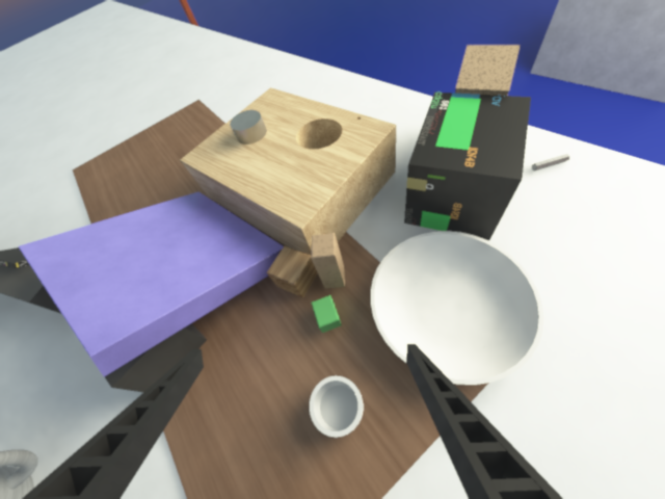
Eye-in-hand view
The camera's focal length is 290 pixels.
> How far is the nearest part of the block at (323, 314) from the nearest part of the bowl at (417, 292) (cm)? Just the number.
3
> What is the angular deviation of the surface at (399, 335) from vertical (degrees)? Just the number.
51
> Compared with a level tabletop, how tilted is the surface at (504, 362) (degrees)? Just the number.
50
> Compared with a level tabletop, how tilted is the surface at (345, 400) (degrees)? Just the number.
0
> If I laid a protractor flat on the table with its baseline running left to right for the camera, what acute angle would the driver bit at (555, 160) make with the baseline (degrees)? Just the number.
14
